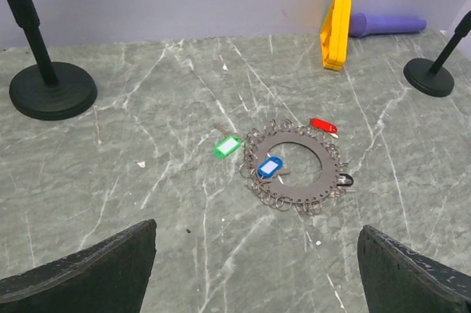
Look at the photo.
[request] Tell me how far the end effector's fingertips are from the blue key at column 269, row 167. Answer in inches.
[reply] 14.1
[request] Gripper needs to go left or right to reach the green key at column 226, row 146?
[reply] left
[request] What is the remaining forward travel for the fingers to reach the green key at column 226, row 146? Answer in inches.
[reply] 11.5
